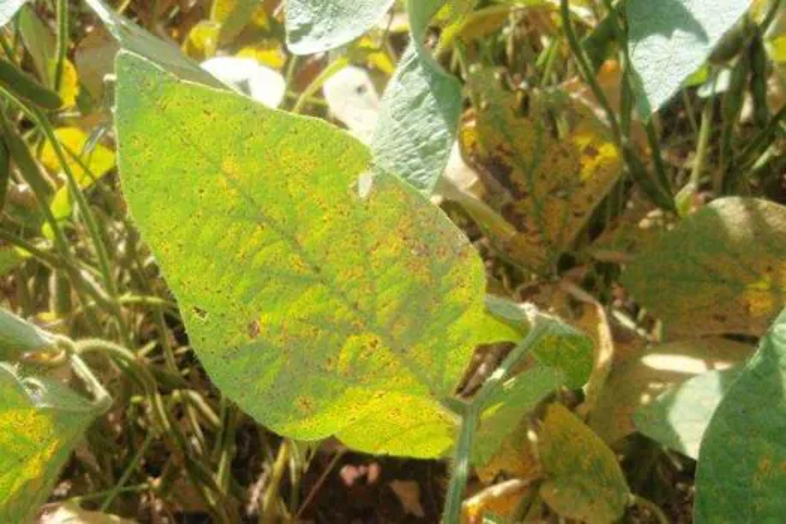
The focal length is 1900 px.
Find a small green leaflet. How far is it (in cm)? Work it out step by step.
Location: (300, 265)
Endpoints: (117, 62), (452, 436)
Span in the image = √((452 − 117)² + (436 − 62)²) = 502 px
True span ≈ 10.3 cm
Distance from the camera = focal length × true span ÷ span in the image = 1900 × 10.3 ÷ 502 = 39.0 cm
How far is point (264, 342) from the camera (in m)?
0.39
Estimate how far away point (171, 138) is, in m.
0.37
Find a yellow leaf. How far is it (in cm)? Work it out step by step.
Location: (539, 168)
Endpoints: (488, 71), (571, 247)
Span in the image = √((571 − 488)² + (247 − 71)²) = 195 px
True span ≈ 5.7 cm
Distance from the camera = focal length × true span ÷ span in the image = 1900 × 5.7 ÷ 195 = 55.5 cm
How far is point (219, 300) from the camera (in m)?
0.38
